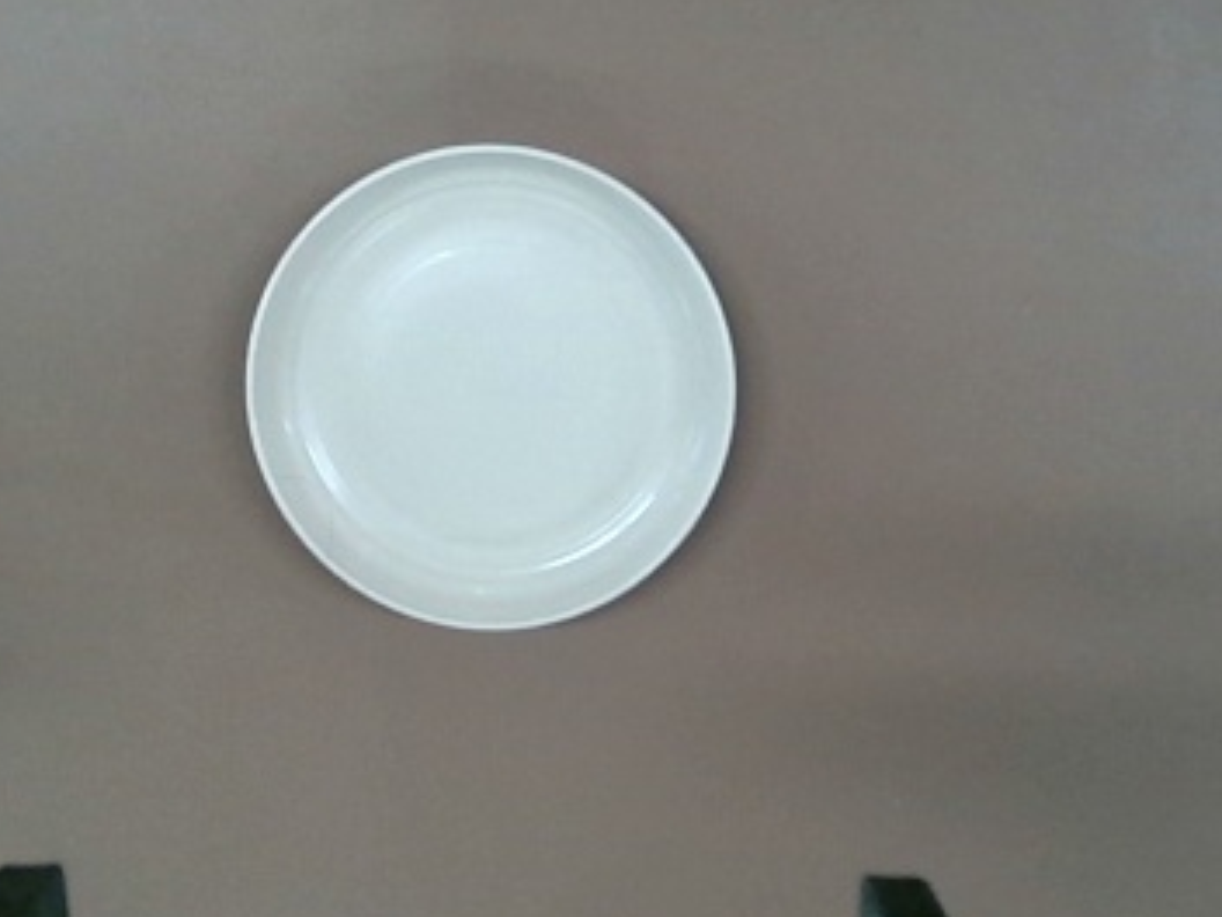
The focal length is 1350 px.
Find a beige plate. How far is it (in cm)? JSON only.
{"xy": [494, 387], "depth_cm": 56.3}
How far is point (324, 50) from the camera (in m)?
0.548
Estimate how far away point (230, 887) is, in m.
0.607
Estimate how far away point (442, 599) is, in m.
0.568
